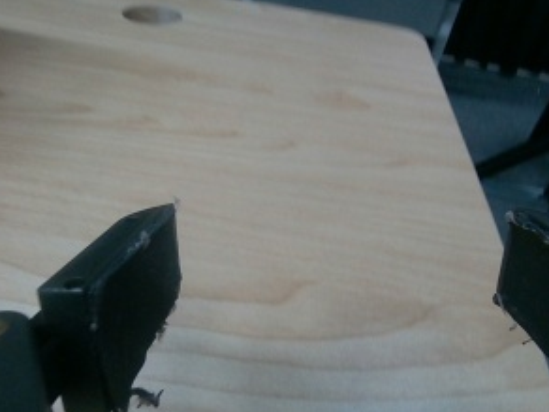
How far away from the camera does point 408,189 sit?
213 millimetres

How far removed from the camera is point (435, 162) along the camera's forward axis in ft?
0.774

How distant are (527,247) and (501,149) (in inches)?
65.11

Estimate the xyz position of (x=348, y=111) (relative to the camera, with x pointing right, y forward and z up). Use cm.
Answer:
(5.0, 26.9, 6.2)

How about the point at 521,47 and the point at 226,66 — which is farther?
the point at 521,47

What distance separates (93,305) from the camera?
6.5 cm

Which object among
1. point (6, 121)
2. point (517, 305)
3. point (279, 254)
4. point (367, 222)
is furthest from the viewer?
point (6, 121)

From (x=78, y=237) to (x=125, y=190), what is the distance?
3.2 centimetres

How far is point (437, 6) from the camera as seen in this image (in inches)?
54.26

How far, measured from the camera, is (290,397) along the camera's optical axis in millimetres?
126

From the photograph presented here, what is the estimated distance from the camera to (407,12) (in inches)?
54.15

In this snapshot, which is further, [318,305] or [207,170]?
[207,170]

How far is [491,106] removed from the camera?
1781 mm

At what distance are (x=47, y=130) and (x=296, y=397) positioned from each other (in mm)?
183

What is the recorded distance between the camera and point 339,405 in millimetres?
126

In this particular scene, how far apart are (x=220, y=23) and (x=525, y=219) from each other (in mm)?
336

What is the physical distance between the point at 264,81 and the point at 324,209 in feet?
0.433

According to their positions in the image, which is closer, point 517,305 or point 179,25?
point 517,305

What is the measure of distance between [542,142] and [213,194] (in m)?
1.318

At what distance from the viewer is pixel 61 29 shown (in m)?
0.315

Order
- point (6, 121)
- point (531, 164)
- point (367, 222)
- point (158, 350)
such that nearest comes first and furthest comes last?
point (158, 350) → point (367, 222) → point (6, 121) → point (531, 164)

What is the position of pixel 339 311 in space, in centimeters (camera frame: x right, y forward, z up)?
(2.5, 15.2, -4.0)

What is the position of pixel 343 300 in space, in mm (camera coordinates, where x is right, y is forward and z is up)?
(27, 156, -36)
